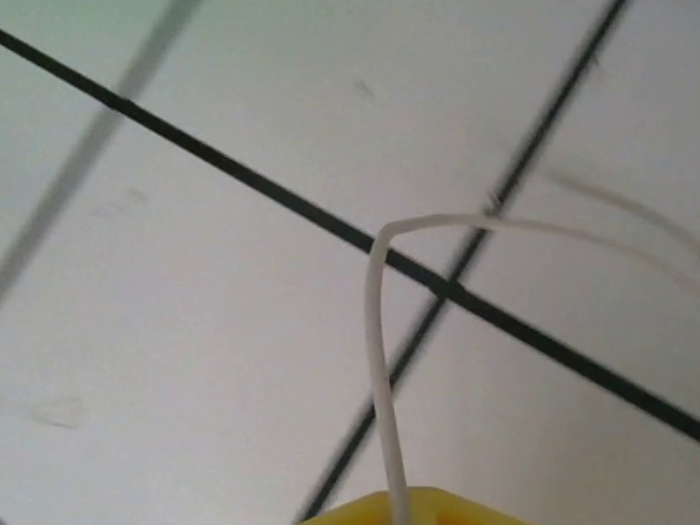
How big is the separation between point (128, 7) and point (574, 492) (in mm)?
163

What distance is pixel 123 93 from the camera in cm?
17.6

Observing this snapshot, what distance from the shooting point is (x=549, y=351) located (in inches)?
5.09

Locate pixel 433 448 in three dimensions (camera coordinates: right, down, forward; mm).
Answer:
(17, 37, 131)

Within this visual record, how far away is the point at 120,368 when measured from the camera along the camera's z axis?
0.512 feet

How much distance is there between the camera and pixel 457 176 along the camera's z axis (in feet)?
0.472

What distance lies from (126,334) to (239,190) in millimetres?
43

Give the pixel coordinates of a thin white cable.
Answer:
[380, 351]

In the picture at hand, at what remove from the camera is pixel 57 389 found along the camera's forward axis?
0.522ft

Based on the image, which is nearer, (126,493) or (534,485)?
(534,485)

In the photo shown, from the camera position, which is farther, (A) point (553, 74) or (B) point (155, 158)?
(B) point (155, 158)

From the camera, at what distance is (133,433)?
151 mm

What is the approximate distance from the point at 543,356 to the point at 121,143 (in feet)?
0.379

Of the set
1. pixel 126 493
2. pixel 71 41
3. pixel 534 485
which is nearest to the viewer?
pixel 534 485

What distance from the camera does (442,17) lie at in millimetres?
154

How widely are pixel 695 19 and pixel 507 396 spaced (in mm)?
89

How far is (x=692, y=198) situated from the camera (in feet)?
0.421

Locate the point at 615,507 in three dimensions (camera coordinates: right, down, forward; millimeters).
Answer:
(49, 46, 119)
